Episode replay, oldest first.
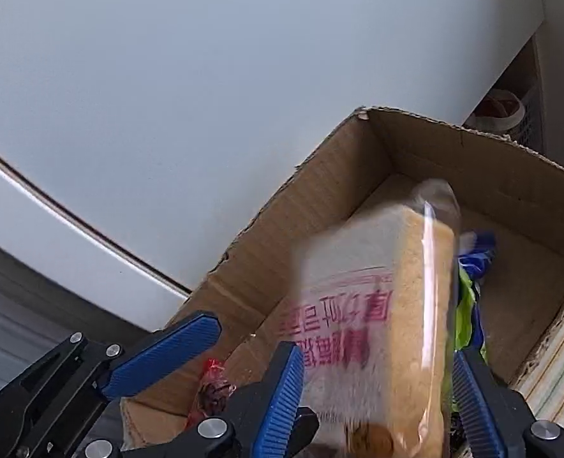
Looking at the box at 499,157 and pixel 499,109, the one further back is pixel 499,109.
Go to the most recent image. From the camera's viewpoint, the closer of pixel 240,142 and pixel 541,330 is pixel 541,330.
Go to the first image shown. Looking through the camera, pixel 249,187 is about 0.296 metres away.
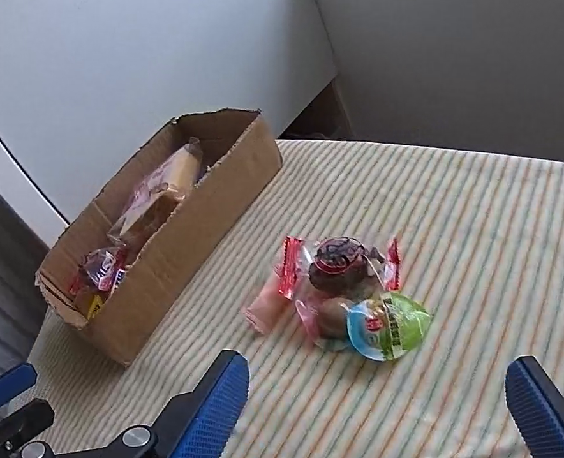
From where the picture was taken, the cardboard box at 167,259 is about 0.306 metres away.
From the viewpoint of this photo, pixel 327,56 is 0.778 metres away.
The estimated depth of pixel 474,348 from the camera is 0.194 metres.
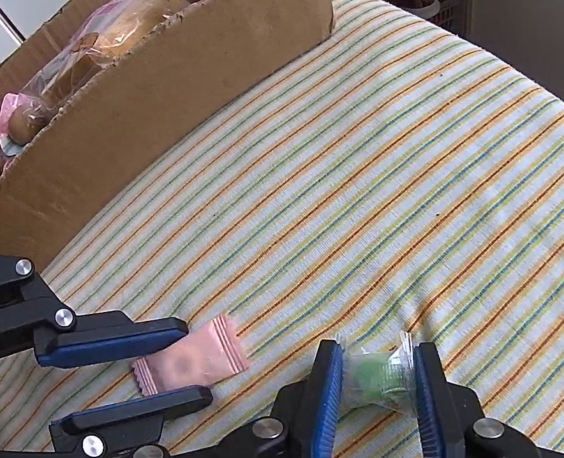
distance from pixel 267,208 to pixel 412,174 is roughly 0.055 metres
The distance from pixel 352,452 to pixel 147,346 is 0.078 metres.
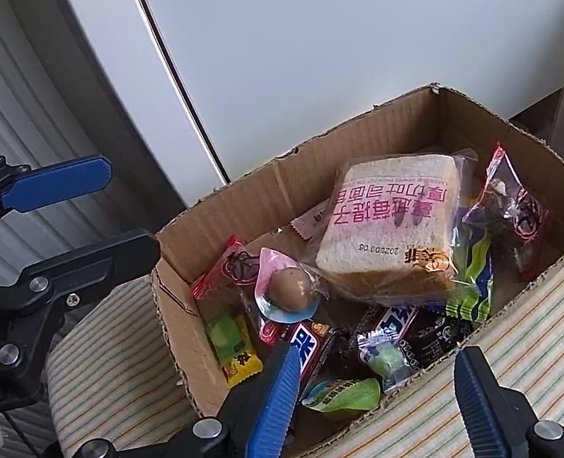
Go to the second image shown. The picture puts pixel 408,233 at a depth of 0.270 metres.
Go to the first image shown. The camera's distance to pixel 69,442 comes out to 0.120 metres.
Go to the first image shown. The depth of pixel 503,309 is 0.176 metres.
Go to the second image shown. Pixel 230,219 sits 0.353 metres from the camera.
